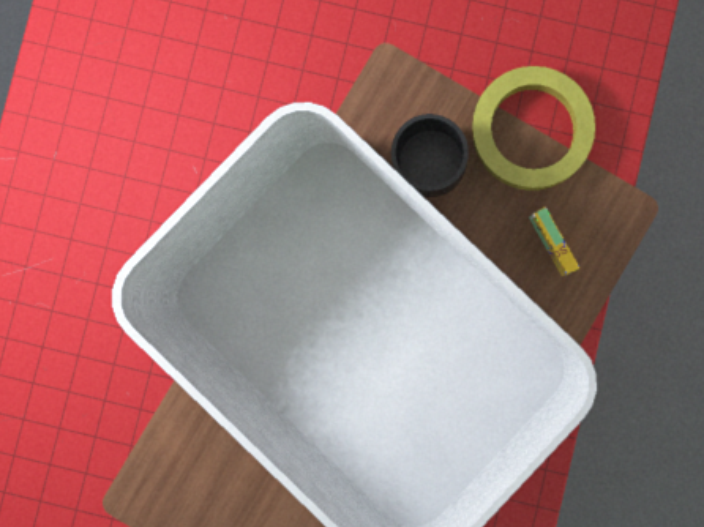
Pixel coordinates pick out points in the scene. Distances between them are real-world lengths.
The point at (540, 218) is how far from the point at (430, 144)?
Roughly 13cm

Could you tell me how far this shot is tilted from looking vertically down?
Roughly 6°

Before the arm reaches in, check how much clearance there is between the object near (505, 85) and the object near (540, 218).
Roughly 2cm

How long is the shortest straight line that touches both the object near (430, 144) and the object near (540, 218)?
Roughly 7cm

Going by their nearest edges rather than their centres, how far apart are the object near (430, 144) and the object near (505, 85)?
Roughly 1cm

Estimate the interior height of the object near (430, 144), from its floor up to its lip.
Roughly 6cm

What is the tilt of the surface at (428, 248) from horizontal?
Roughly 0°

